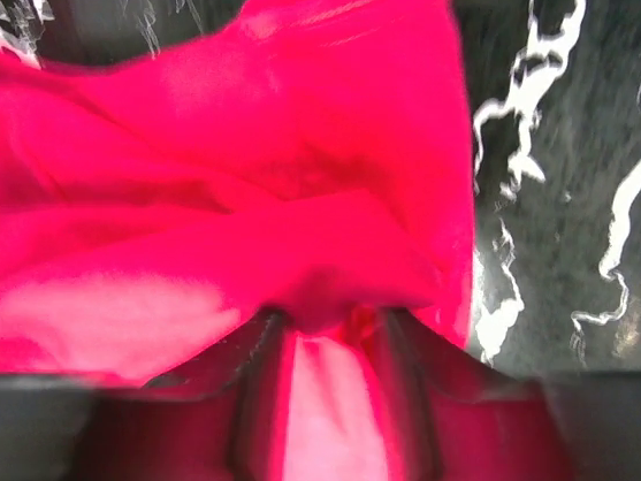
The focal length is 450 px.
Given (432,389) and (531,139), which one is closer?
(432,389)

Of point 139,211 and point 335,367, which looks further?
point 139,211

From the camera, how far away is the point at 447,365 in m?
0.083

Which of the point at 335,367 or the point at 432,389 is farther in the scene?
the point at 335,367

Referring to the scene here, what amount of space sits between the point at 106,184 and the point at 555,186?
0.177m

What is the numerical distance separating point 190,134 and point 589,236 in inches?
6.20

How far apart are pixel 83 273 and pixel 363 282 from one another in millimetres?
103

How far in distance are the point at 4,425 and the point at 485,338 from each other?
0.186m

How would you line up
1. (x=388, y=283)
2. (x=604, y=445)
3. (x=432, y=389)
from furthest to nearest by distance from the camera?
(x=388, y=283)
(x=432, y=389)
(x=604, y=445)

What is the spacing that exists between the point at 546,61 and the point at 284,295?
115 mm

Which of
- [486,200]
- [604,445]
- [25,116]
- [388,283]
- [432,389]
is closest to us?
[604,445]

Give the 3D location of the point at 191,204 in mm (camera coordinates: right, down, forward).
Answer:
(-52, -15, 184)

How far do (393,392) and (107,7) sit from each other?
181mm

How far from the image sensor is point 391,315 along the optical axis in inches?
4.66

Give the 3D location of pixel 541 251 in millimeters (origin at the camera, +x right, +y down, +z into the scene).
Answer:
(85, 4, 169)

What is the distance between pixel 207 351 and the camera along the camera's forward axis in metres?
0.094

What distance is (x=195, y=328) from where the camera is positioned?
16.2 cm

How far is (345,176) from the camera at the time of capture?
16.8 cm

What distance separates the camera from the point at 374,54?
15.1 cm

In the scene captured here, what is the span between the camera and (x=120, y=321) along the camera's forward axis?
0.169 metres

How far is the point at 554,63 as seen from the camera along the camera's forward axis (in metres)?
0.144

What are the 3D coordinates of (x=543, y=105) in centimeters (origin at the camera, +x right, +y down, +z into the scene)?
(7.6, -4.6, 14.9)

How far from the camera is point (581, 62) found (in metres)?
0.141
